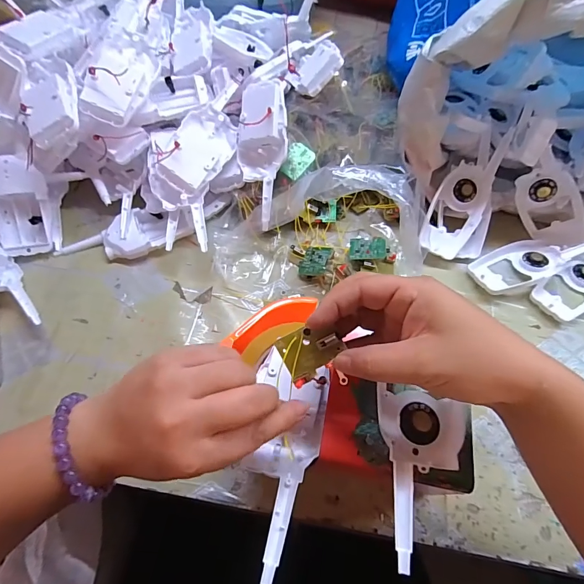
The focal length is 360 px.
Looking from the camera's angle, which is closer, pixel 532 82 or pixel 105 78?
pixel 105 78

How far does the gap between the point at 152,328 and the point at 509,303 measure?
407 mm

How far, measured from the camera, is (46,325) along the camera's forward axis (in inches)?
15.22

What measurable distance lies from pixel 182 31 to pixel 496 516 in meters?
0.645

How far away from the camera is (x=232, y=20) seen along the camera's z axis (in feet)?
1.692

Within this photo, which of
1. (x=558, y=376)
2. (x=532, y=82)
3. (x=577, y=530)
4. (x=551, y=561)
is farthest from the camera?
(x=532, y=82)

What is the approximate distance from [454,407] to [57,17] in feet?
1.944

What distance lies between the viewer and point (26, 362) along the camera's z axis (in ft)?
1.213

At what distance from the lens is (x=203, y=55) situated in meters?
0.435

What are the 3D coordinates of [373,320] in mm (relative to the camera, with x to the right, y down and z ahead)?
(56, 20, 250)

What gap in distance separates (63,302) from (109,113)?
211 millimetres

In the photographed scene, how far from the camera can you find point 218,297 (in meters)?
0.416

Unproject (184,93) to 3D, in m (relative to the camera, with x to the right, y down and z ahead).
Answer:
(-0.132, -0.245, 0.448)

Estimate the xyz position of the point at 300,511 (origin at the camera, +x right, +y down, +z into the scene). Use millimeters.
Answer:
(7, 191, 317)

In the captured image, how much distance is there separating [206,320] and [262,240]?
12.1 cm

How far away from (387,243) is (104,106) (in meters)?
0.353

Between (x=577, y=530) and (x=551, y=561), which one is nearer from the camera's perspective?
(x=577, y=530)

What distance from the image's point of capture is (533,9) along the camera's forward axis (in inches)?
12.35

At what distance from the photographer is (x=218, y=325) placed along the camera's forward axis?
1.309 ft

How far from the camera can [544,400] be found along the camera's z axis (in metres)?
0.193

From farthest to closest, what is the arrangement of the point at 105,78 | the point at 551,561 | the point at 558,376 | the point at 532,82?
the point at 532,82
the point at 105,78
the point at 551,561
the point at 558,376

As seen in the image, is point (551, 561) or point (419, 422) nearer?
point (419, 422)

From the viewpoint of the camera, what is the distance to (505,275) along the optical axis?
0.445 meters
